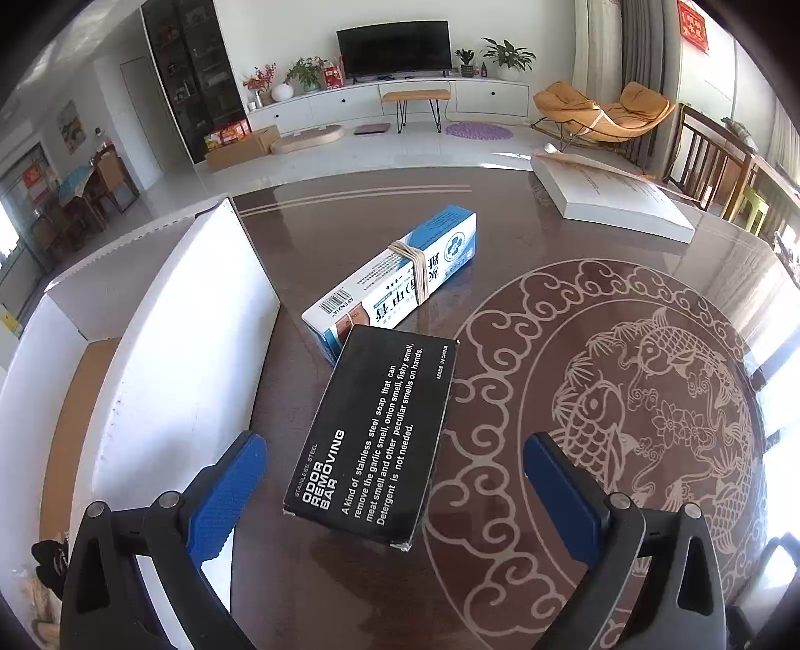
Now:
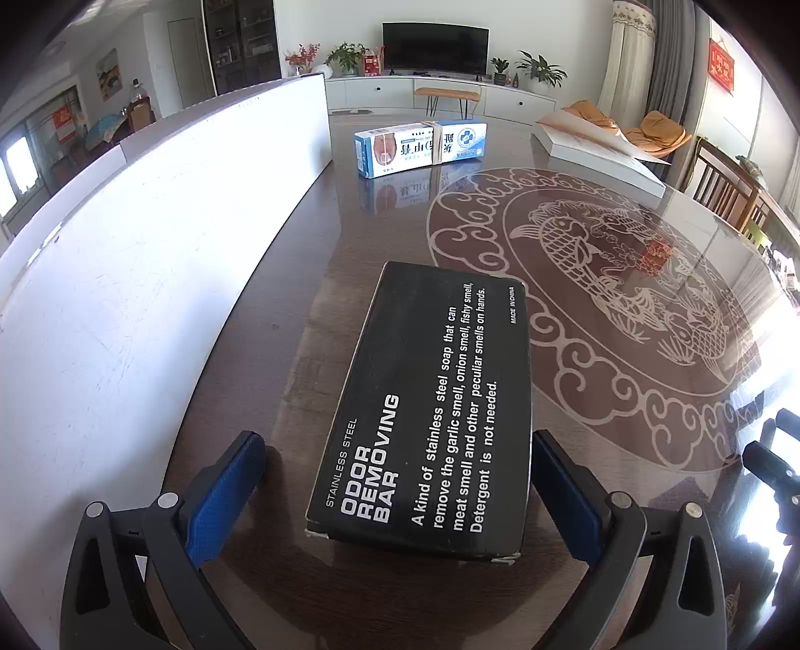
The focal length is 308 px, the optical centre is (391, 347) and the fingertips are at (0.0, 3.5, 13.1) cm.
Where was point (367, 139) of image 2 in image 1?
[327, 332]
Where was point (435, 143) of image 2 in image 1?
[418, 279]
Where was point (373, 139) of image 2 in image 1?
[335, 329]
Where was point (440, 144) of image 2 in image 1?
[425, 276]
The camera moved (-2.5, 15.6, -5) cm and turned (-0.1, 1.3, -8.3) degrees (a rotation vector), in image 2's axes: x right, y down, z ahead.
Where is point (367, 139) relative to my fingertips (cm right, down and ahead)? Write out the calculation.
Same point in image 1: (327, 332)
Lens distortion: too large to triangulate
Depth by eye ≈ 21.8 cm
Right of the camera ≈ -2.0 cm
Down from the camera ≈ -17.6 cm
Offset = (right, down, depth) - fingertips = (-2.0, -17.6, 21.8) - (0.0, 3.5, 13.1) = (-2.0, -21.1, 8.7) cm
Is that point where the fingertips would close? no
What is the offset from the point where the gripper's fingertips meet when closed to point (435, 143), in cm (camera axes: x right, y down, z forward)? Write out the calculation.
Same point in image 1: (418, 279)
Lens distortion: too large to triangulate
Depth by eye ≈ 24.9 cm
Right of the camera ≈ 4.2 cm
Down from the camera ≈ -19.7 cm
Offset = (right, down, depth) - fingertips = (4.2, -19.7, 24.9) - (0.0, 3.5, 13.1) = (4.2, -23.2, 11.8) cm
Is that point where the fingertips would close? no
